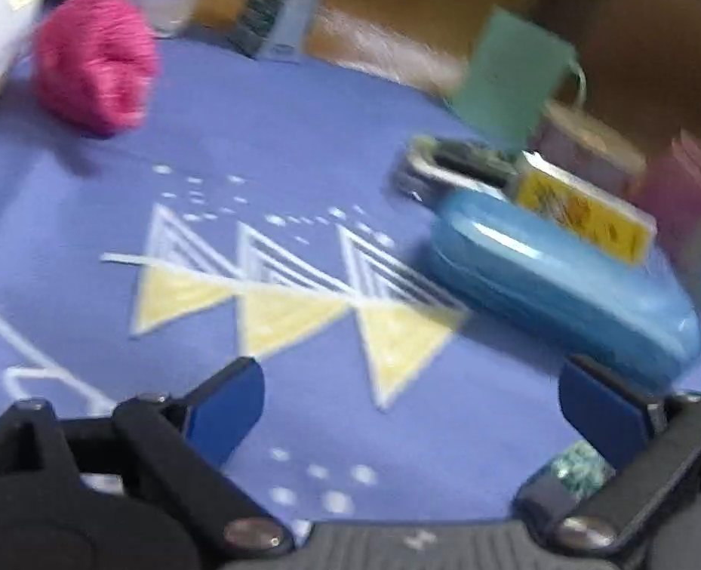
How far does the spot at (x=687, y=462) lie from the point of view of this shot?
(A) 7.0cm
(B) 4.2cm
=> (A)
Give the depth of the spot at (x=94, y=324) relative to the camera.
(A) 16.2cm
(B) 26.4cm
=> (A)
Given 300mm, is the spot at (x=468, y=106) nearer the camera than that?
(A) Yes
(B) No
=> (B)
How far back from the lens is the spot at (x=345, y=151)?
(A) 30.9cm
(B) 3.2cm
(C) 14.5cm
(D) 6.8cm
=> (A)
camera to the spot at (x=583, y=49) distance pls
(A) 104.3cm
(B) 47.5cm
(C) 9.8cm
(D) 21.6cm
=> (B)
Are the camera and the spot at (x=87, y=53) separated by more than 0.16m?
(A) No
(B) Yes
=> (B)
